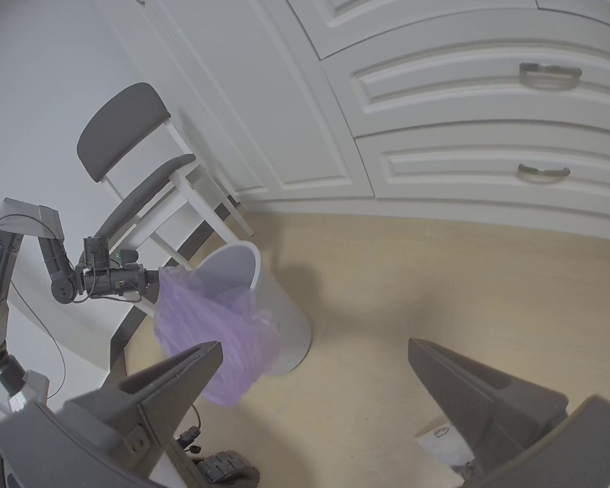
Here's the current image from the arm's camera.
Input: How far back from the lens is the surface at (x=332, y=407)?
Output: around 31.5 centimetres
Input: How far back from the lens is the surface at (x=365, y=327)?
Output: around 40.0 centimetres
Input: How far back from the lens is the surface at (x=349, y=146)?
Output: around 46.1 centimetres
